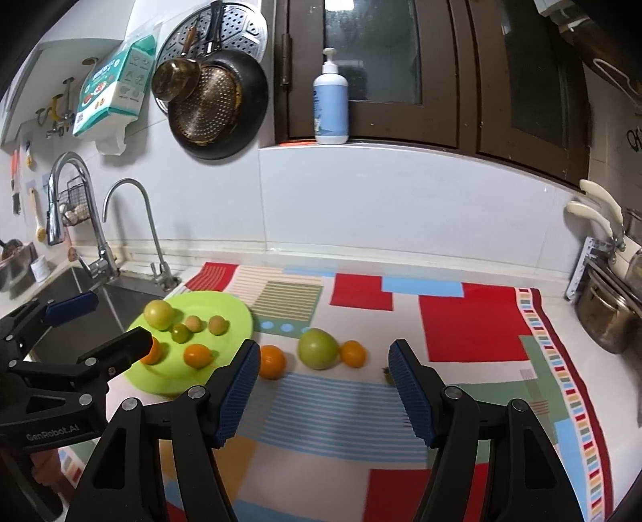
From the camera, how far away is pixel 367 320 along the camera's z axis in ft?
1.237

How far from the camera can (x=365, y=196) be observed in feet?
1.358

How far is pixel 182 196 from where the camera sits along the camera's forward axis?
1.560 ft

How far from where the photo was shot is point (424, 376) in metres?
0.084

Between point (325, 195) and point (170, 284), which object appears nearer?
point (325, 195)

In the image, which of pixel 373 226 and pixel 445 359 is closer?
pixel 445 359

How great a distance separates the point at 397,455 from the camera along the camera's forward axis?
0.189 m

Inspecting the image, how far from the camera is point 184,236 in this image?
1.734 feet

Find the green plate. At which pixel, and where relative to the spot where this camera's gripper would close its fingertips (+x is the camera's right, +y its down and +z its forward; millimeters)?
[237,309], offset (-138, 16, 240)

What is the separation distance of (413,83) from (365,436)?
1.869 feet

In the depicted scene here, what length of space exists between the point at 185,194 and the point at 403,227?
18.35 inches

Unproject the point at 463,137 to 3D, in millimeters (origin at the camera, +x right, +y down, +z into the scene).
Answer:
(272, -272, 374)

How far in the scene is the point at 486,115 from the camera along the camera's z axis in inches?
13.16

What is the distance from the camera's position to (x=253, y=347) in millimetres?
109

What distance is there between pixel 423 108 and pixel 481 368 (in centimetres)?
45.8

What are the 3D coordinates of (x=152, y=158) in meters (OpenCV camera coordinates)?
(-0.409, -0.282, 0.434)

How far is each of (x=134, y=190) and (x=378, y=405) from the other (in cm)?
72.0

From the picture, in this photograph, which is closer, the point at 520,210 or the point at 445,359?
the point at 445,359
